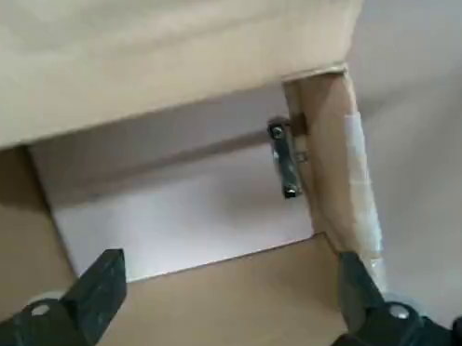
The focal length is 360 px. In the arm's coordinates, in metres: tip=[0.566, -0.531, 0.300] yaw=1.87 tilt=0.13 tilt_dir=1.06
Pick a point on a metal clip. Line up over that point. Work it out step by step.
Metal clip: pixel (285, 148)
Where the gripper would land: (229, 128)
Error right in the picture ≈ 0.056 m
Error up in the picture ≈ -0.007 m
Picture right, in the arm's axes = (cos(yaw), sin(yaw)) = (cos(1.87), sin(1.87)) = (-0.295, 0.956)
Picture up, in the arm's axes = (-sin(yaw), cos(yaw)) = (-0.956, -0.295)
Move = error right × picture right + error up × picture up = 0.056 × (-0.295, 0.956) + (-0.007) × (-0.956, -0.295) = (-0.010, 0.056) m
Goal = tip + move = (0.566, -0.531) + (-0.010, 0.056) = (0.556, -0.475) m
Length of the move = √((-0.010)² + 0.056²) = 0.057 m
Lined up before moving (within 0.02 m)? 0.057 ≥ 0.02, so no
